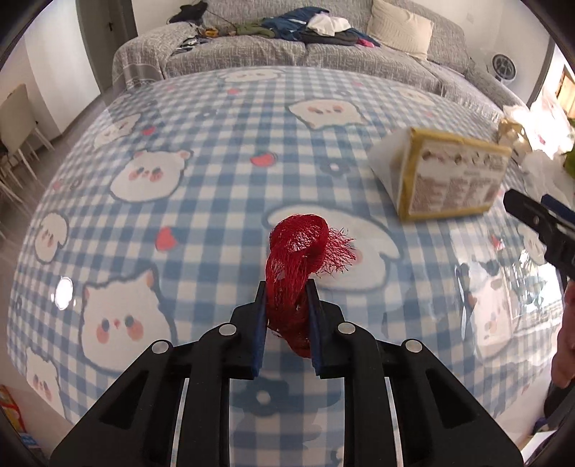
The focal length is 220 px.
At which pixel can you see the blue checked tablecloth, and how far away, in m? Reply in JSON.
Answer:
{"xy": [216, 201], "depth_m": 0.181}

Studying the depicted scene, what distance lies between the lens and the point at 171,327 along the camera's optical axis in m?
0.130

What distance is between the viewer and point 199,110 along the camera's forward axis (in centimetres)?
26.1

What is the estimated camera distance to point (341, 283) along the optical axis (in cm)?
14.9

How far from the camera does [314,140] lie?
8.89 inches

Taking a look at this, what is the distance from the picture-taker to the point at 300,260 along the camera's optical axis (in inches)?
4.27

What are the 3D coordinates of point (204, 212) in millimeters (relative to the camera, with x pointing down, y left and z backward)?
(-20, 68, -176)

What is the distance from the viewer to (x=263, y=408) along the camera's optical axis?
0.350 ft

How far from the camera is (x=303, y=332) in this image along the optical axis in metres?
0.101

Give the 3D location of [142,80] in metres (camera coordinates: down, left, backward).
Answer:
(-0.718, 0.658, -0.667)

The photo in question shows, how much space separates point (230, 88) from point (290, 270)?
33.5cm

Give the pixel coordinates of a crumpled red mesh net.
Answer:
(298,252)

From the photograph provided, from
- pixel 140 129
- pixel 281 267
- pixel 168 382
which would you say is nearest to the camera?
pixel 168 382

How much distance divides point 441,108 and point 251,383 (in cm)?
55.2

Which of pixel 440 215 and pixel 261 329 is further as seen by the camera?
pixel 440 215

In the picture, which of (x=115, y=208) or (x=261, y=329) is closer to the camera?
(x=261, y=329)

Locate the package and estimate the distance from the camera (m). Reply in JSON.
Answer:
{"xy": [456, 183], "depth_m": 0.145}

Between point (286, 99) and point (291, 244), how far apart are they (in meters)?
0.257

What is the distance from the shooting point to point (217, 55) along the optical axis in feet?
2.148

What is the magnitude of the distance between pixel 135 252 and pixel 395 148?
229 mm
